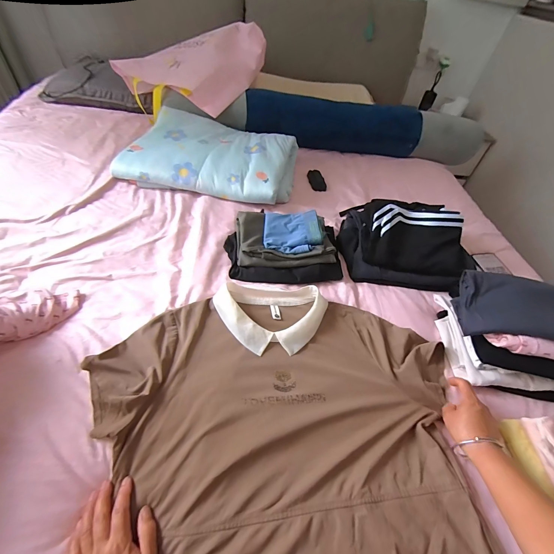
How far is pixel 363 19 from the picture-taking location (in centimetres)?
138.7

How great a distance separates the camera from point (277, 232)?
0.752 m

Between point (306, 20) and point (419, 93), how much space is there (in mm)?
769

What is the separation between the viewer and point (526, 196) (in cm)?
174.5

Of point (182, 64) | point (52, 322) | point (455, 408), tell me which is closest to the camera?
point (455, 408)

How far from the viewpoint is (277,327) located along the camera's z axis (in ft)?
1.990

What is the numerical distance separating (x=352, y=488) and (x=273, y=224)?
567 mm

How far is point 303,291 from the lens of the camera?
667 mm

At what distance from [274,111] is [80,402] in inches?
43.74

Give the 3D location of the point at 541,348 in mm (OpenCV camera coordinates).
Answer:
(472, 127, 527)

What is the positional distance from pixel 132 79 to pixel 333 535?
142.2 centimetres

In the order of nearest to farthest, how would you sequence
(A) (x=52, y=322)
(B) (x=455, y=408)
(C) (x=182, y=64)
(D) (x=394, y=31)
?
(B) (x=455, y=408) → (A) (x=52, y=322) → (C) (x=182, y=64) → (D) (x=394, y=31)

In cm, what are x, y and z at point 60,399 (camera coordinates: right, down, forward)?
(-35.7, 20.2, 48.8)

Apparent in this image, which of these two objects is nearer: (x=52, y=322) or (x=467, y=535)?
(x=467, y=535)

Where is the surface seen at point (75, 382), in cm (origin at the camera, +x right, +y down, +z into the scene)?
(-34.7, 18.1, 50.8)

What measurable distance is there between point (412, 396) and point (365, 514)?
0.723 ft

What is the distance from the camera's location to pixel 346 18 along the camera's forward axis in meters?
1.390

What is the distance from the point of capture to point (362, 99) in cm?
141.7

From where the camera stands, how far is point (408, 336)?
623 millimetres

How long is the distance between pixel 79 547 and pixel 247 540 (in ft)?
0.718

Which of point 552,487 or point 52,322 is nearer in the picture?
point 552,487

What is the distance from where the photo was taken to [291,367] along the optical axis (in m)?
0.554

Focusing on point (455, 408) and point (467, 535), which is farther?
point (455, 408)
